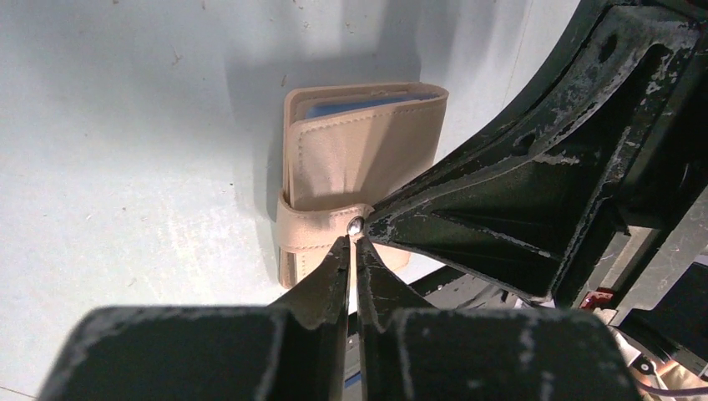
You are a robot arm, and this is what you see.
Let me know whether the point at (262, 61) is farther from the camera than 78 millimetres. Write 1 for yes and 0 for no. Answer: 1
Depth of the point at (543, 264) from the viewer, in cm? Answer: 13.4 centimetres
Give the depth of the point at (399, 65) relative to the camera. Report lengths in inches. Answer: 6.1 inches
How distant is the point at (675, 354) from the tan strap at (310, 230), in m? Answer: 0.337 metres
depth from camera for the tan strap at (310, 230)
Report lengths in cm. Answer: 15.0 centimetres
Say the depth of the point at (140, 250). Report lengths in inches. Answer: 5.3 inches
